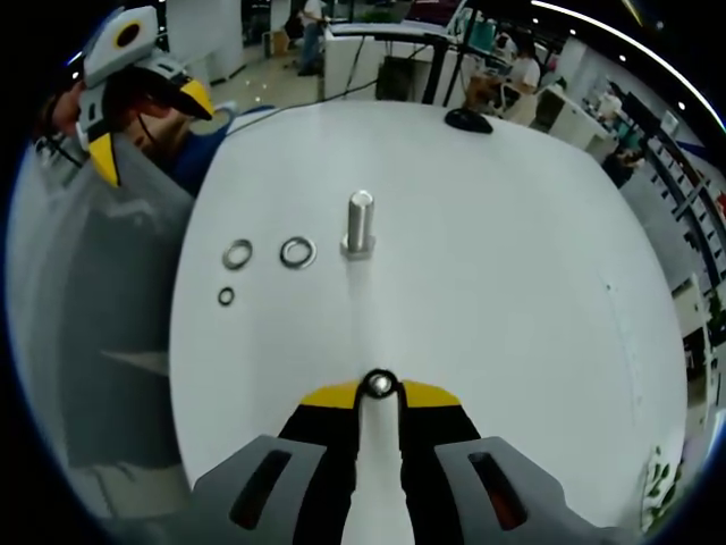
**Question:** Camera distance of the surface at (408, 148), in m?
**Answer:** Approx. 0.325 m.

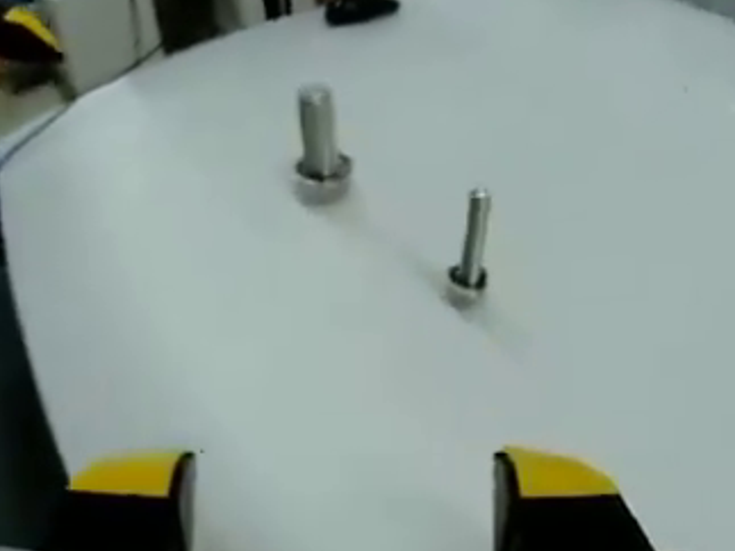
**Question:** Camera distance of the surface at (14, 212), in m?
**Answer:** Approx. 0.305 m.

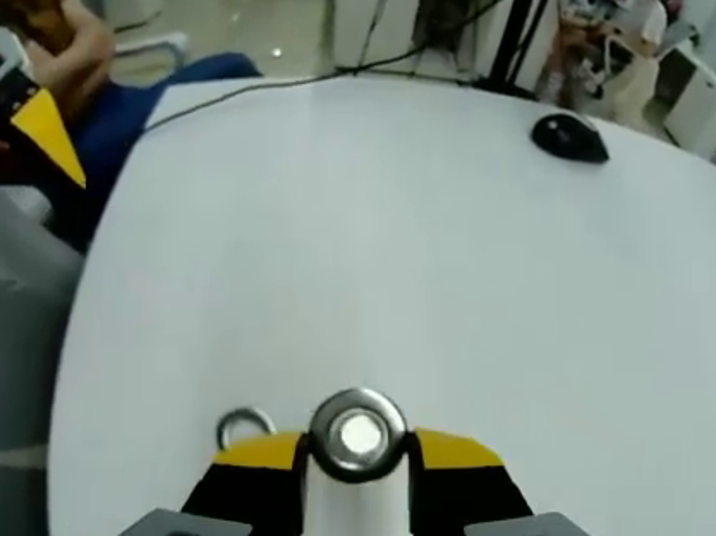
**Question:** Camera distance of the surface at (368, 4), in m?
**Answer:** Approx. 1.641 m.

